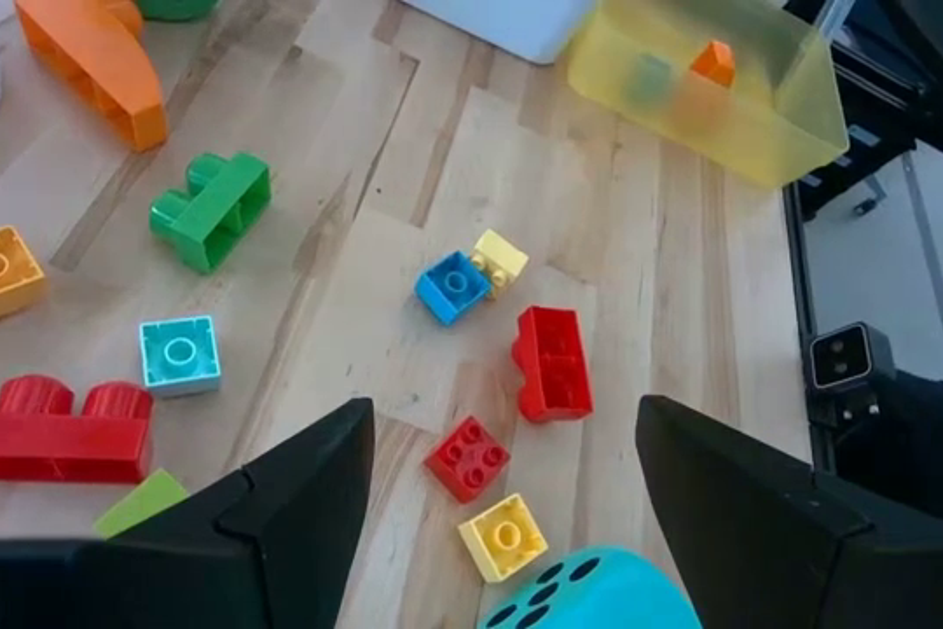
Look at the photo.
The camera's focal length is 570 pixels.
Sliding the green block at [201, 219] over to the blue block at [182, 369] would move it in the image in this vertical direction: down.
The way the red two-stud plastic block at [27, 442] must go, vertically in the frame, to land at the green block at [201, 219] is up.
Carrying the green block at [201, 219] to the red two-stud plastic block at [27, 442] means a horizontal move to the left in the frame.
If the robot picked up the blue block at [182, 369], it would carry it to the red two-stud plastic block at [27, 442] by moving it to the left in the frame.
